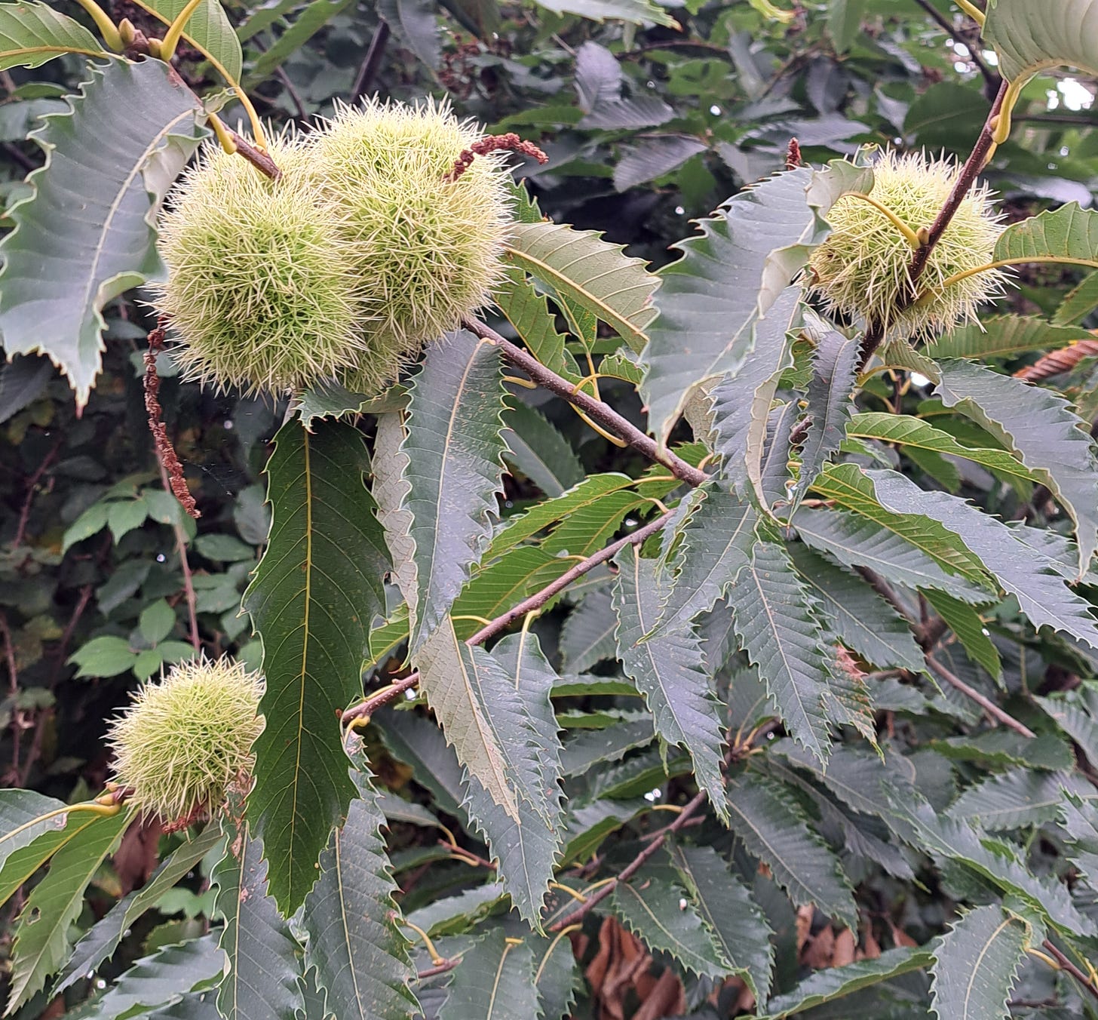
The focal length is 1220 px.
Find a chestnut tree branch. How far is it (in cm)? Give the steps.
Location: (587, 404)
Edge pixels: (466, 321), (700, 483)
Apparent size = √((700 - 466)² + (483 - 321)²) = 285 px
Real size ≈ 11.1 cm
Distance = focal length × real size / apparent size = 1220 × 11.1 / 285 = 47.5 cm
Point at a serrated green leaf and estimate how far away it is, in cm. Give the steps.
Location: (310, 641)
Edge pixels: (290, 911), (329, 424)
Apparent size = √((329 - 290)² + (911 - 424)²) = 489 px
Real size ≈ 16.2 cm
Distance = focal length × real size / apparent size = 1220 × 16.2 / 489 = 40.4 cm
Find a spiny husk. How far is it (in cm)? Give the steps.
Location: (414, 217)
Edge pixels: (385, 105), (440, 334)
Apparent size = √((440 - 385)² + (334 - 105)²) = 236 px
Real size ≈ 8.0 cm
Distance = focal length × real size / apparent size = 1220 × 8.0 / 236 = 41.4 cm
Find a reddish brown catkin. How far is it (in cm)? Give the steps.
Location: (161, 429)
Edge pixels: (149, 335), (191, 515)
Apparent size = √((191 - 149)² + (515 - 335)²) = 185 px
Real size ≈ 5.9 cm
Distance = focal length × real size / apparent size = 1220 × 5.9 / 185 = 38.9 cm
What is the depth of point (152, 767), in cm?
46.1
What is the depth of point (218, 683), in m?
0.494
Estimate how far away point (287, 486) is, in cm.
40.7
